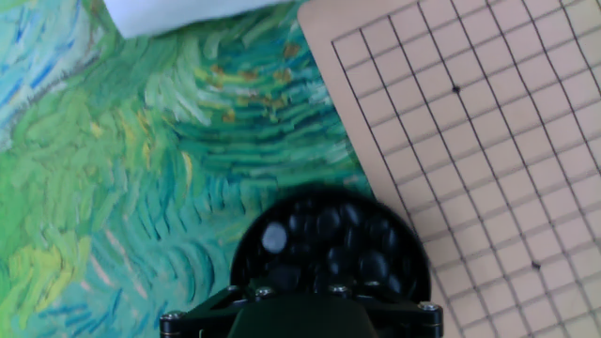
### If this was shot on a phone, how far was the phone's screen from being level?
Roughly 6°.

